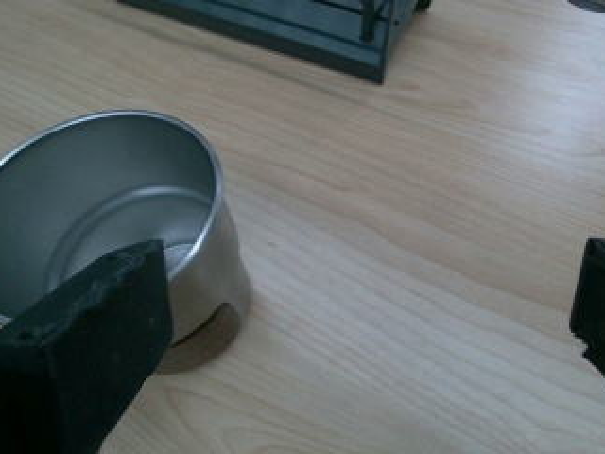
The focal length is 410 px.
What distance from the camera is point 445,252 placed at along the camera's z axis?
19.9 centimetres

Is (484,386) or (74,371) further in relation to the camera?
(484,386)

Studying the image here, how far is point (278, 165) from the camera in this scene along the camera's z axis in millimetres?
237

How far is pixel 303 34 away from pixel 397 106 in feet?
0.27

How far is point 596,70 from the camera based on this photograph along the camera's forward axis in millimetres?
257

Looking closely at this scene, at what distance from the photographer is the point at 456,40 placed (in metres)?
0.28

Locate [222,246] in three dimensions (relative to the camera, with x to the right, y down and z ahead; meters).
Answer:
(-0.025, 0.006, 0.133)

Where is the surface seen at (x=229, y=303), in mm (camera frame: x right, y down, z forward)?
(-28, 29, 161)

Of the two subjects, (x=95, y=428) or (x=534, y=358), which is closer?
(x=95, y=428)

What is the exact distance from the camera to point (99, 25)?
12.62 inches

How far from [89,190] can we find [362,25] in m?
0.19

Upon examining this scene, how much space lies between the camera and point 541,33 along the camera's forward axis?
28.1cm

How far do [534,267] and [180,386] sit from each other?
0.17 m

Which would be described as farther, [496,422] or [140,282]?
[496,422]

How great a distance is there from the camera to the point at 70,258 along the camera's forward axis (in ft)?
0.56

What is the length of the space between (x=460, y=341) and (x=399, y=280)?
0.04 metres

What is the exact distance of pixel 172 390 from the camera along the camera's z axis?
17.9cm
